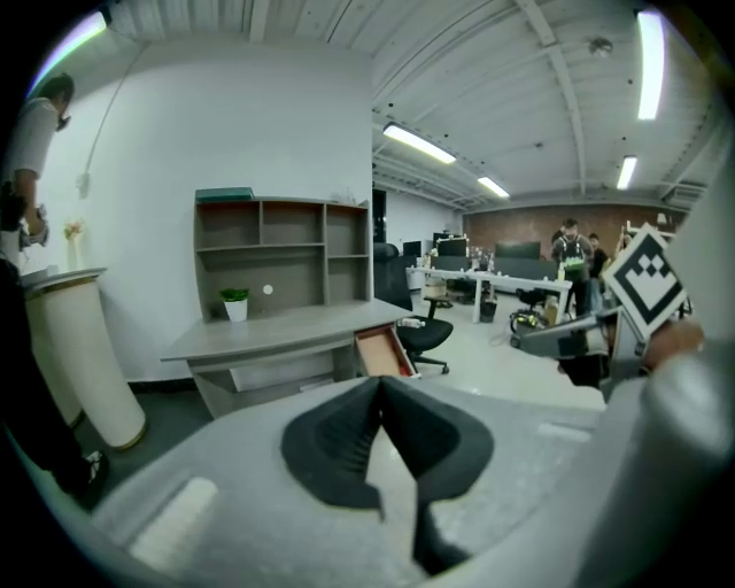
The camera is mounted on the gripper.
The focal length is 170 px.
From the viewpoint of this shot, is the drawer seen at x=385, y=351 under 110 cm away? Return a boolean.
true
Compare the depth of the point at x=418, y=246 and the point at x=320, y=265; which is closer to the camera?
the point at x=320, y=265
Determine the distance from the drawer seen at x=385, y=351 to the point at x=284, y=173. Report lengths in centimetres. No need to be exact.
approx. 108 cm
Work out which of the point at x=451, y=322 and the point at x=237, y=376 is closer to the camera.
the point at x=237, y=376
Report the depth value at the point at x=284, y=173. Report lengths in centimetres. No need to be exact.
approx. 78 cm
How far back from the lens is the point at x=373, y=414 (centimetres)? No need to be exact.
approx. 10 cm
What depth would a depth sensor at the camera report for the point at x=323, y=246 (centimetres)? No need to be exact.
approx. 86 cm
